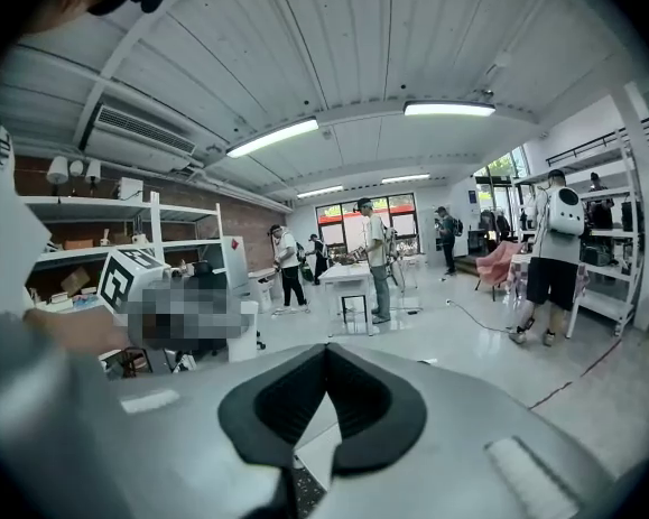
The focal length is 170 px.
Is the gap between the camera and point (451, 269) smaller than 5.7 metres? Yes.
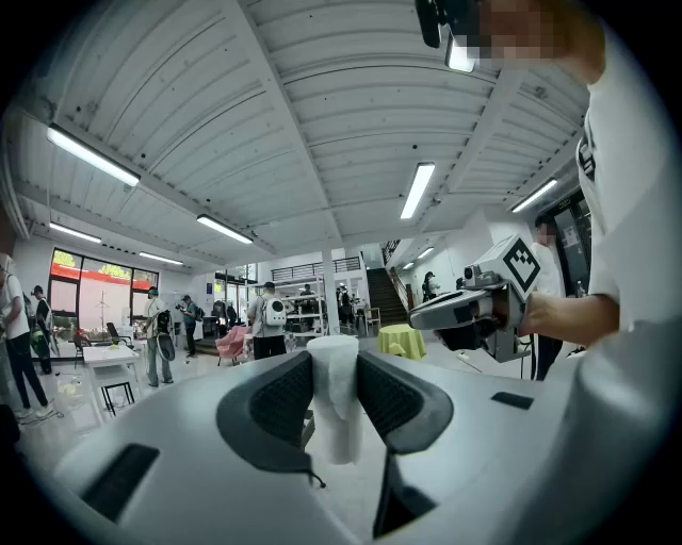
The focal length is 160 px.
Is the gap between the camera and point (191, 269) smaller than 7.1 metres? Yes.
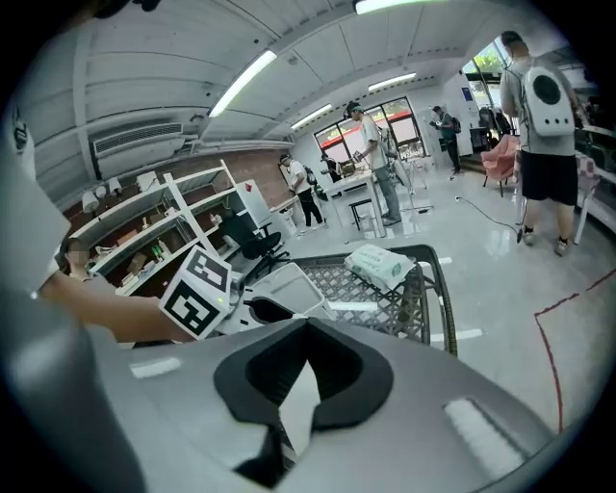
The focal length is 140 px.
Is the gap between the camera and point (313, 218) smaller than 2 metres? No.
